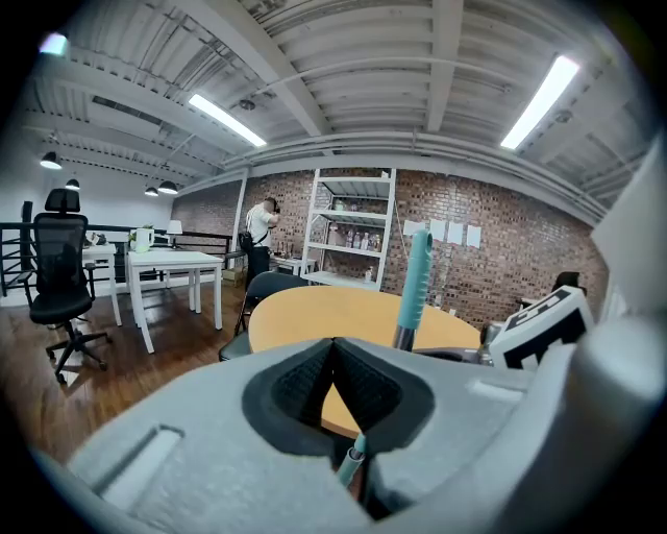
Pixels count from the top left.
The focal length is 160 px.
<question>Which is more close to camera, pixel (323, 288) or pixel (207, 226)?</question>
<answer>Pixel (323, 288)</answer>
<question>Let me know the depth of pixel (267, 125). In meters, please. Roughly is fine.</question>
<answer>2.2 m</answer>
<question>Estimate the distance from the camera to pixel (215, 259). In meters, please. Roughly is fine.</question>
<answer>1.4 m</answer>
<question>How far from the camera would you say pixel (445, 134) is (meters)? Roughly is fine.</question>
<answer>1.5 m</answer>
<question>Estimate the distance that separates pixel (267, 125) and pixel (445, 134). In meters, please. Roughly is fine.</question>
<answer>2.9 m</answer>
<question>How far back from the lens is pixel (190, 278) (meters)? Roughly is fine.</question>
<answer>1.6 m</answer>
<question>How far is pixel (190, 278) located from pixel (462, 292) (meters)? Roughly is fine.</question>
<answer>3.8 m</answer>
